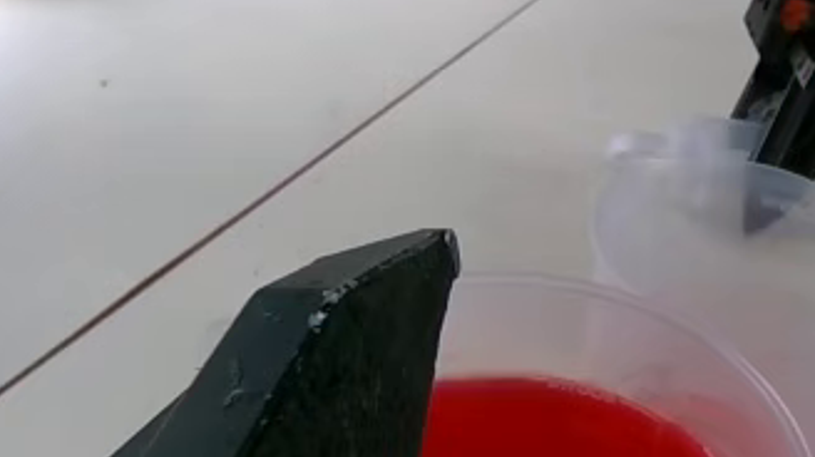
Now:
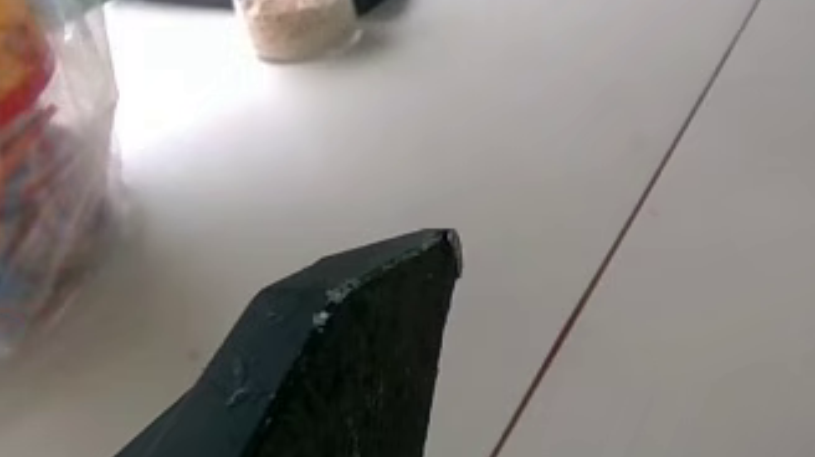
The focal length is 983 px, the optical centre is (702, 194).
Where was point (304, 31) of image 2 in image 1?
out of view
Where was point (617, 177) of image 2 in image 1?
[290, 137]
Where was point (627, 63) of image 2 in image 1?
[359, 36]
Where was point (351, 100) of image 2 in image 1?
[36, 24]
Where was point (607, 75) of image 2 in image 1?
[331, 44]
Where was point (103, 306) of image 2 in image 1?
out of view
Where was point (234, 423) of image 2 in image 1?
on the gripper
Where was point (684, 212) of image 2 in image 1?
[345, 180]
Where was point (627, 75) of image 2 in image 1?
[353, 47]
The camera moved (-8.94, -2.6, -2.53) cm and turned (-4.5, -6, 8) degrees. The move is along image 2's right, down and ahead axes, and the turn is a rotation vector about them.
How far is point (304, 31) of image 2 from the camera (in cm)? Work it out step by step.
In image 1: out of view, so can't triangulate
Depth by eye ≈ 49.6 cm
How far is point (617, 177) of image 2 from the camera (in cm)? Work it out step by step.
In image 1: (290, 137)
Lens distortion: small
Without the rotation = (290, 137) rotated by (4.5, 6, -8) degrees = (395, 112)
Parallax in x = 395 − 617 = -222 px
Pixels from centre = 395 − 702 = -307 px
Depth = (focal length × move right − pixels from centre × move ahead) ÷ parallax = (983 × (-8.94) − (-307) × (-2.53)) ÷ (-222) = (-8788.02 − 776.71) ÷ (-222) = -9564.73 ÷ (-222) = 43.1 cm
